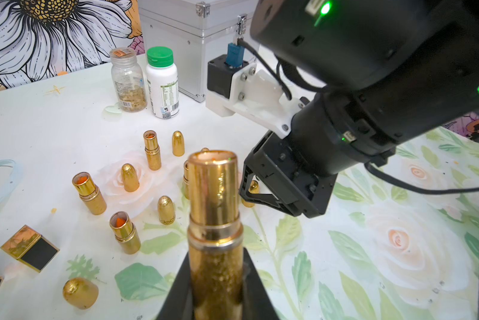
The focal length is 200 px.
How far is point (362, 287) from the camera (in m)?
0.224
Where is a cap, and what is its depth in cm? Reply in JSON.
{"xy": [130, 178], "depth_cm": 26.1}
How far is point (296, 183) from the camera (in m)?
0.152
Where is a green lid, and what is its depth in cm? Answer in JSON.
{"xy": [160, 55], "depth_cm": 31.2}
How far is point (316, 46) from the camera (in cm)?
8.5
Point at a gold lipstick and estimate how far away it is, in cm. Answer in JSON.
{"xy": [216, 310], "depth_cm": 6.1}
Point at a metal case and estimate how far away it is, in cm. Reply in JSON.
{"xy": [192, 20], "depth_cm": 33.2}
